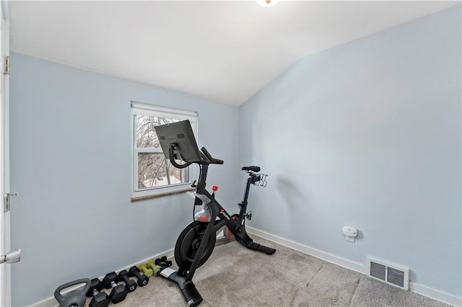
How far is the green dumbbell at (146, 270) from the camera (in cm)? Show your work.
Edges: (140, 264), (151, 276)
Physical size ≈ 17.3 cm
Size in pixels = √((151 - 140)² + (276 - 264)²) = 16 px
Focal length ≈ 210 px
Distance = focal length · physical size / size in pixels = 210 · 17.3 / 16 = 227.1 cm
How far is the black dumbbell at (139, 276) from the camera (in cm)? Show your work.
Edges: (129, 268), (146, 284)
Physical size ≈ 22.9 cm
Size in pixels = √((146 - 129)² + (284 - 268)²) = 23 px
Distance = focal length · physical size / size in pixels = 210 · 22.9 / 23 = 209.1 cm
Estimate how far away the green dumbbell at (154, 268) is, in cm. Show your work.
Edges: (147, 261), (158, 272)
Physical size ≈ 16.2 cm
Size in pixels = √((158 - 147)² + (272 - 261)²) = 16 px
Distance = focal length · physical size / size in pixels = 210 · 16.2 / 16 = 212.6 cm
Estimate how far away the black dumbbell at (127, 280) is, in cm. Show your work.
Edges: (120, 271), (134, 290)
Physical size ≈ 22.0 cm
Size in pixels = √((134 - 120)² + (290 - 271)²) = 24 px
Distance = focal length · physical size / size in pixels = 210 · 22.0 / 24 = 192.5 cm
